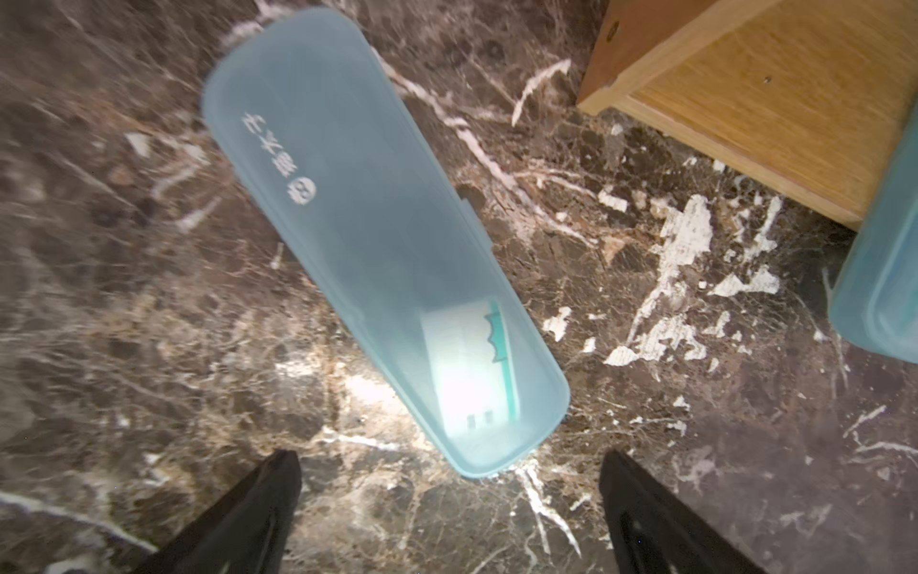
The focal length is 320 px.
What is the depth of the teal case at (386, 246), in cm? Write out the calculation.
Actual span: about 7.5 cm
Edge pixels: (321, 288), (461, 200)
Span in the image = sqrt((461 - 321)^2 + (288 - 200)^2) = 165 px
Distance = focal length * actual span / span in the image = 320 * 7.5 / 165 = 14.5 cm
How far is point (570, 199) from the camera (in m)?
0.174
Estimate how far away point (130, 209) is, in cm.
14.4
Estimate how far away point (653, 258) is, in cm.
18.6
